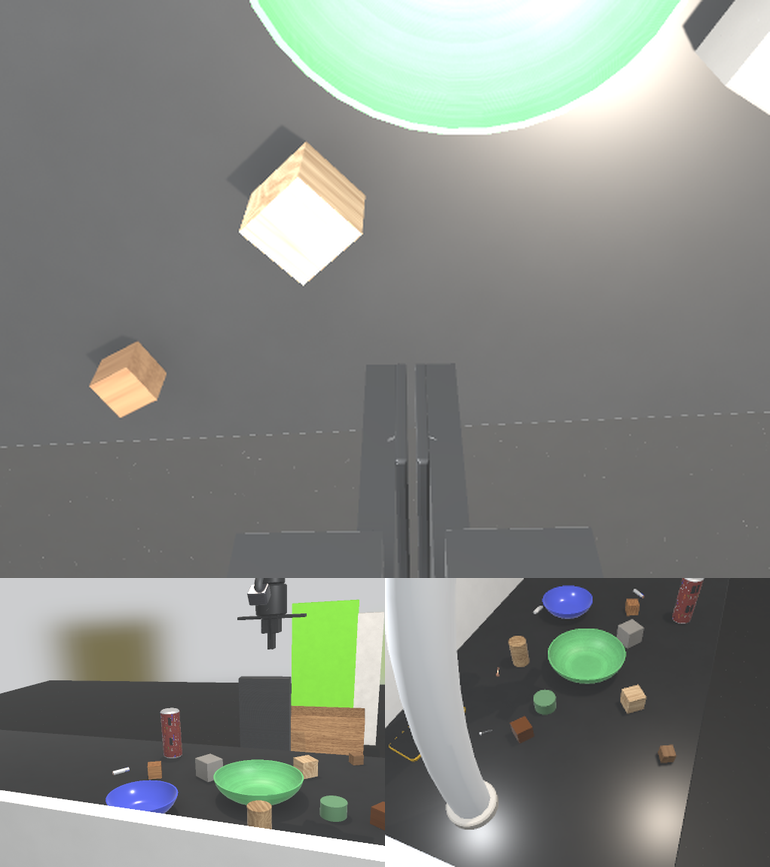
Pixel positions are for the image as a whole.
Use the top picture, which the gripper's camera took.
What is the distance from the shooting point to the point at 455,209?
17.77 inches

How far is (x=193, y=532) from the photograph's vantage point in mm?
1469

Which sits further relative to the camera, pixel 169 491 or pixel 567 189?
pixel 169 491

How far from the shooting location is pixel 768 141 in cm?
42.8

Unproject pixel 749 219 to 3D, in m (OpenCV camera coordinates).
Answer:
(0.187, -0.035, 0.451)

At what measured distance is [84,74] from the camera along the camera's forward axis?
0.417 metres

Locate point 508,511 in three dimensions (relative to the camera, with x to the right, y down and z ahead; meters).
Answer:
(0.201, 0.359, 1.432)

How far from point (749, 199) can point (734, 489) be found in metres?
1.087

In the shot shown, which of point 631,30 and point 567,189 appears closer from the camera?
point 631,30

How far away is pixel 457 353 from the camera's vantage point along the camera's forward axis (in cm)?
50.0

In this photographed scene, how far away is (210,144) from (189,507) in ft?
3.653

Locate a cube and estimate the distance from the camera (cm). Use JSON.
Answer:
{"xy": [304, 214], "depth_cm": 40.9}

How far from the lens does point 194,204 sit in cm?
45.3

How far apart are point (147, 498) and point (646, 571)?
0.842 m

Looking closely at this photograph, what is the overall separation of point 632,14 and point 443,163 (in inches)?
4.52

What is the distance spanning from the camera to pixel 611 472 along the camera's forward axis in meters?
1.384

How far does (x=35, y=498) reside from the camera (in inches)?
56.42

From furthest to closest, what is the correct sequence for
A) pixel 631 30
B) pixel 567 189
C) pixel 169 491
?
pixel 169 491 > pixel 567 189 > pixel 631 30
